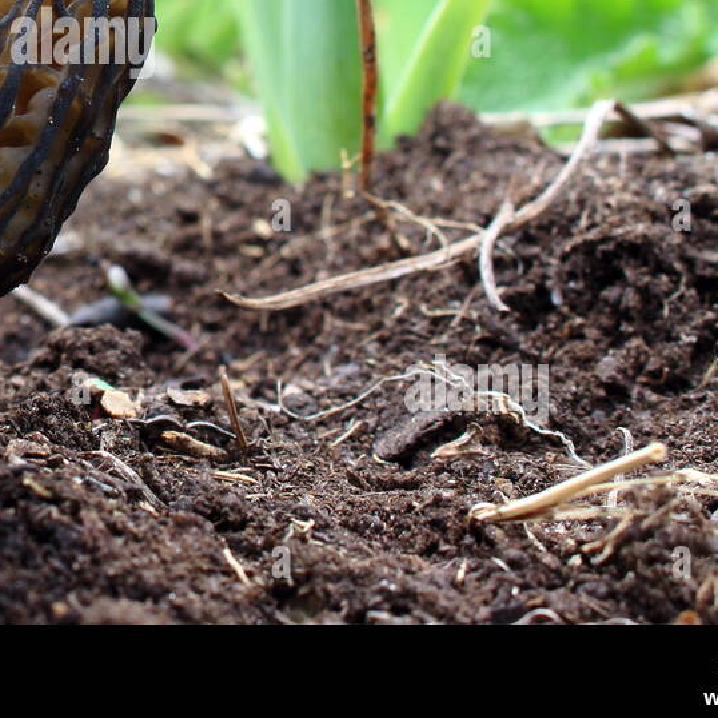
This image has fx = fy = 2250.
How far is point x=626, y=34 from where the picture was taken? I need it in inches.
approx. 20.3 inches
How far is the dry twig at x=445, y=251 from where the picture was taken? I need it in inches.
approx. 15.3 inches
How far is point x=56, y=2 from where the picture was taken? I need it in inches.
approx. 12.2 inches
